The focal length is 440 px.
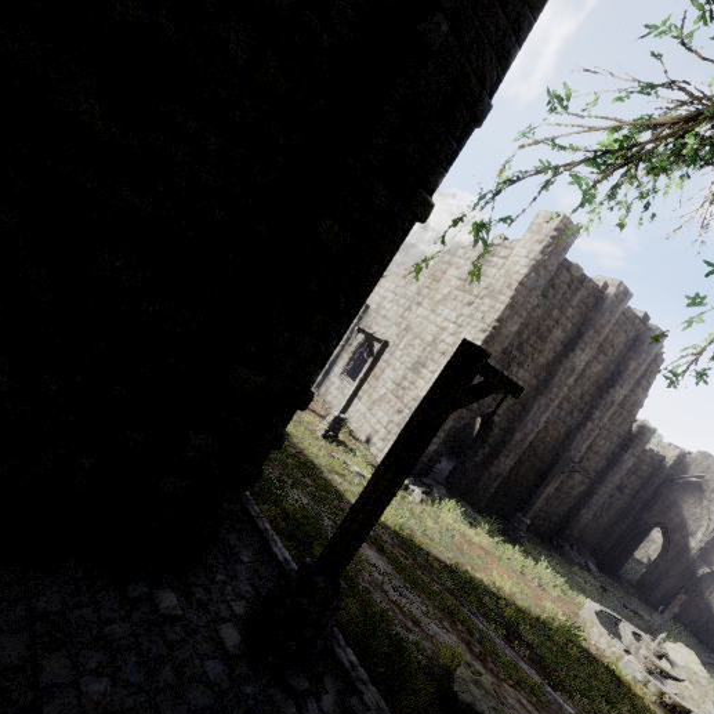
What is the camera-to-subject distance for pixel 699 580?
27.2 meters

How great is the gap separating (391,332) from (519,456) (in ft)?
29.5

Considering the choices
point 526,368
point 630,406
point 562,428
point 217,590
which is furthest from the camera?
point 630,406

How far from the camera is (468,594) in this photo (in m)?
12.1

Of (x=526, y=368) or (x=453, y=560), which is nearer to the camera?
(x=453, y=560)

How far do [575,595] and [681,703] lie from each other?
562 centimetres

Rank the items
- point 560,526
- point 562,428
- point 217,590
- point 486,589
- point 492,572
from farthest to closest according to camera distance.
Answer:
point 560,526
point 562,428
point 492,572
point 486,589
point 217,590

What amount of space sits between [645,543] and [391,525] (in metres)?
47.4

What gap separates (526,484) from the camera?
75.5ft

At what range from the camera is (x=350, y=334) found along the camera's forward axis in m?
26.0

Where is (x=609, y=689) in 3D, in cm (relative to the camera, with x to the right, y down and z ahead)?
(673, 886, 1146)

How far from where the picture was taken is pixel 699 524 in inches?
1081

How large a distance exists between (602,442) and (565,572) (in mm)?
8128

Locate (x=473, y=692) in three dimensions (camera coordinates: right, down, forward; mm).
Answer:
(2165, 6249, 7983)

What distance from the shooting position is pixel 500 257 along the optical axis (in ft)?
63.0

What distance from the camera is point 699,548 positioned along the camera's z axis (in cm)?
2712

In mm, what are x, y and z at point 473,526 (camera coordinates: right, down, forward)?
(4938, 7231, 18519)

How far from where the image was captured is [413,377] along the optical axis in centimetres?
2043

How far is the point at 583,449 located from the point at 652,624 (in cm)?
816

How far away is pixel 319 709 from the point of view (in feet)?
17.5

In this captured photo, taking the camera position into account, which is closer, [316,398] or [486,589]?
[486,589]

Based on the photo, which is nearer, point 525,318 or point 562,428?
point 525,318

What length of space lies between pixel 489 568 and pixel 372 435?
26.3 ft
